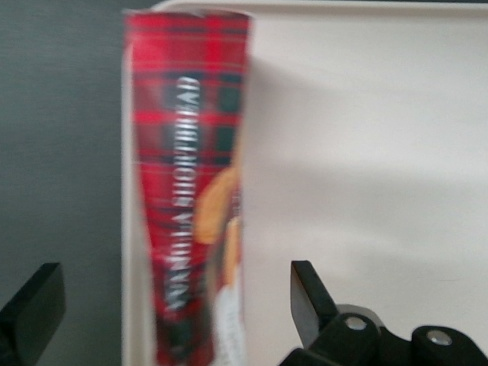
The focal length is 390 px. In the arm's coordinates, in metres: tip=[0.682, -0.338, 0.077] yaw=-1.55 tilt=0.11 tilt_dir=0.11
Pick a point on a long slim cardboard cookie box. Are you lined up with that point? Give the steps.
Long slim cardboard cookie box: pixel (184, 186)
Going straight down, the gripper lands at: (174, 265)
Gap right in the picture ≈ 0.008 m
Gap up in the picture ≈ 0.041 m
Picture right, in the arm's axes = (cos(yaw), sin(yaw)) = (cos(-1.55), sin(-1.55)) = (0.021, -1.000)
Picture up, in the arm's axes = (-sin(yaw), cos(yaw)) = (1.000, 0.021)
Move = gap right × picture right + gap up × picture up = 0.008 × (0.021, -1.000) + 0.041 × (1.000, 0.021) = (0.041, -0.007) m
New position = tip + move = (0.682, -0.338) + (0.041, -0.007) = (0.723, -0.345) m
Length of the move = √(0.041² + (-0.007)²) = 0.042 m
Lined up (within 0.02 m)? 0.042 ≥ 0.02, so no
